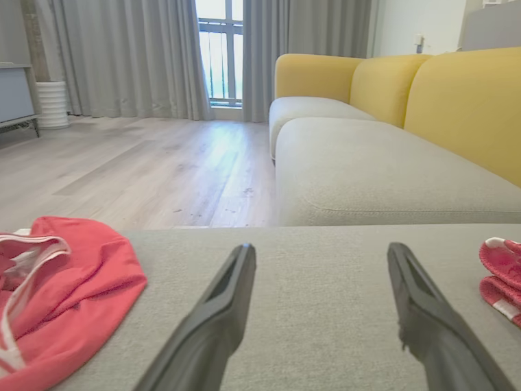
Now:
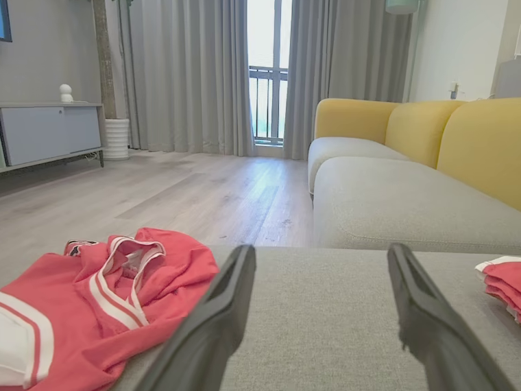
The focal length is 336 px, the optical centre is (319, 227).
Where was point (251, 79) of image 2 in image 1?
[202, 34]
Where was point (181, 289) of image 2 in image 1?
[84, 303]
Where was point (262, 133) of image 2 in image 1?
[218, 94]
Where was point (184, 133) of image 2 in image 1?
[130, 95]
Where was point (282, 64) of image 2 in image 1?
[236, 16]
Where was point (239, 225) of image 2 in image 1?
[196, 196]
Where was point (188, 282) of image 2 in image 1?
[95, 292]
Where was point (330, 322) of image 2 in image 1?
[286, 336]
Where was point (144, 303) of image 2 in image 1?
[24, 331]
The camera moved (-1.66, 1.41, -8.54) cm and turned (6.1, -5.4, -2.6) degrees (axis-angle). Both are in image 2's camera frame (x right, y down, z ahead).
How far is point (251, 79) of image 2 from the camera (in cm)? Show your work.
In image 1: (202, 34)
Lens distortion: small
Without the rotation = (202, 34) rotated by (-6.1, 5.4, 2.6) degrees = (249, 79)
Shift in x = 249 - 251 = -2 px, too small to triangulate
Estimated depth ≈ 372.3 cm
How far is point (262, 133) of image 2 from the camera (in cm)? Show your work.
In image 1: (218, 94)
Lens distortion: small
Without the rotation = (218, 94) rotated by (-6.1, 5.4, 2.6) degrees = (260, 133)
Shift in x = 260 - 262 = -2 px, too small to triangulate
Estimated depth ≈ 392.0 cm
